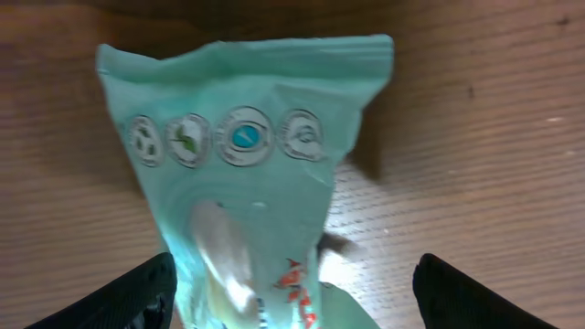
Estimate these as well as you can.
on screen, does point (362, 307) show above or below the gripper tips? below
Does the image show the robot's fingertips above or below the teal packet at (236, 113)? below
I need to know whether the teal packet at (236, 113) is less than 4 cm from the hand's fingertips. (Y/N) N
